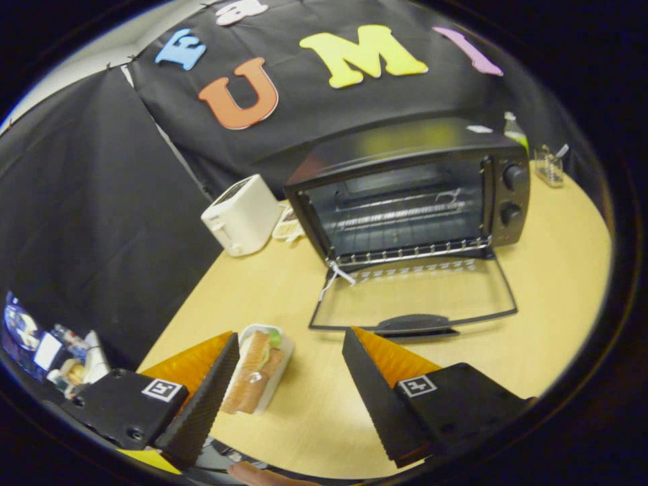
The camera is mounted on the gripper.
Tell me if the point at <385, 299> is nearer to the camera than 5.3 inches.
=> No
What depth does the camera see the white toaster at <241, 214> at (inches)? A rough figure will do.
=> 18 inches
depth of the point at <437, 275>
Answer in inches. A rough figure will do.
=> 12 inches
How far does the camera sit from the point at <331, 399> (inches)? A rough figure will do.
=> 8 inches
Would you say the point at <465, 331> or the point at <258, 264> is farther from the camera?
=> The point at <258, 264>
